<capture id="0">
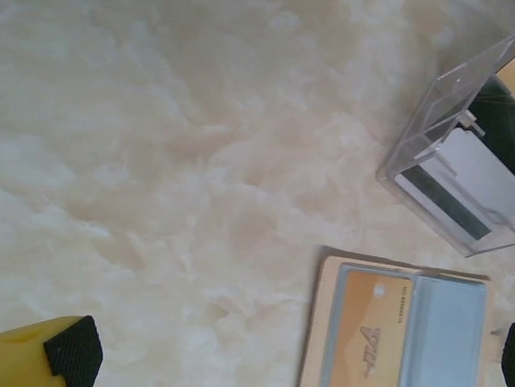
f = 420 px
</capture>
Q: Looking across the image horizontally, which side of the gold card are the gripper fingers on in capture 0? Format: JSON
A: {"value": "left"}
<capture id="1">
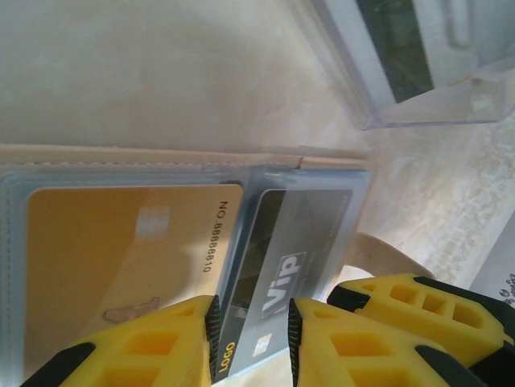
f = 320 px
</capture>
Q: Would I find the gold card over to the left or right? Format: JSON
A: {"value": "left"}
